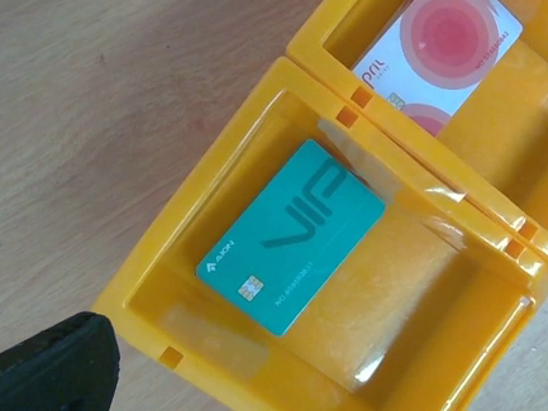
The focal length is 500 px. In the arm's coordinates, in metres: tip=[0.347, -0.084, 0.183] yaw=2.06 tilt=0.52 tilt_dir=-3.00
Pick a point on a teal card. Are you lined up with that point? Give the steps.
Teal card: pixel (304, 224)
Where the gripper would land: (288, 244)
Offset right in the image ≈ 0.008 m
Offset up in the image ≈ 0.011 m
Image right, in the arm's axes = (cos(yaw), sin(yaw)) = (cos(2.06), sin(2.06)) = (-0.470, 0.883)
Image up, in the arm's axes = (-sin(yaw), cos(yaw)) = (-0.883, -0.470)
Move = offset right · image right + offset up · image up = 0.008 · (-0.470, 0.883) + 0.011 · (-0.883, -0.470) = (-0.013, 0.002) m
Goal = tip + move = (0.347, -0.084) + (-0.013, 0.002) = (0.334, -0.082) m
Distance to move = √((-0.013)² + 0.002²) = 0.013 m
Lined up (within 0.02 m)? 0.013 < 0.02, so yes
